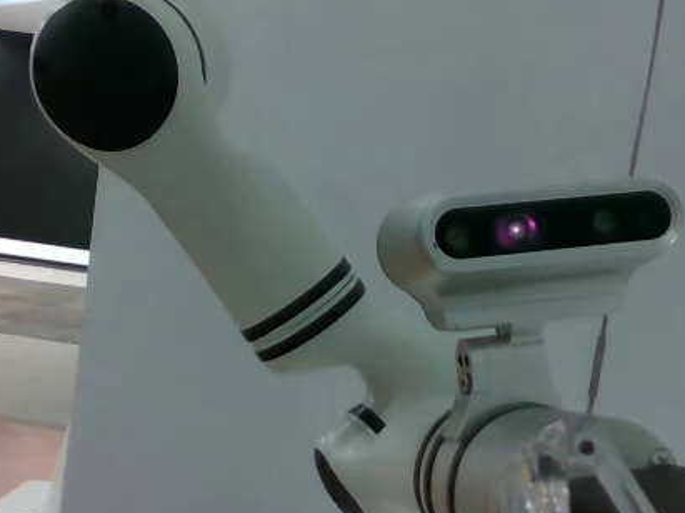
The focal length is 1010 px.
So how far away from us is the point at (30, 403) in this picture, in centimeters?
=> ~379.5 centimeters
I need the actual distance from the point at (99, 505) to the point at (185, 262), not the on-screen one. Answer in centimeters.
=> ~20.0 centimeters
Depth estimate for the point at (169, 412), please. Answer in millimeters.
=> ~744 millimeters
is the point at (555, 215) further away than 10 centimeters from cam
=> yes
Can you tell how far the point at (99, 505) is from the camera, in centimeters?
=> ~76.0 centimeters
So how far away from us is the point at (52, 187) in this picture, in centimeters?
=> ~515.8 centimeters
